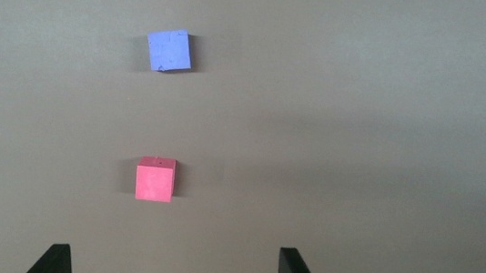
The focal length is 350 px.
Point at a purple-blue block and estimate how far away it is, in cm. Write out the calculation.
Location: (169, 45)
Edge pixels: (167, 31), (171, 70)
Apparent size = √((171 - 167)² + (70 - 31)²) = 39 px
Actual size ≈ 6.0 cm
Distance from the camera = focal length × actual size / apparent size = 350 × 6.0 / 39 = 53.8 cm
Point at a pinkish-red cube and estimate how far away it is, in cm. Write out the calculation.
Location: (155, 171)
Edge pixels: (152, 201), (157, 157)
Apparent size = √((157 - 152)² + (201 - 157)²) = 44 px
Actual size ≈ 7.6 cm
Distance from the camera = focal length × actual size / apparent size = 350 × 7.6 / 44 = 60.5 cm
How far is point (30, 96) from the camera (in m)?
0.623
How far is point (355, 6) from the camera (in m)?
0.588
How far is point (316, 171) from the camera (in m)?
0.639
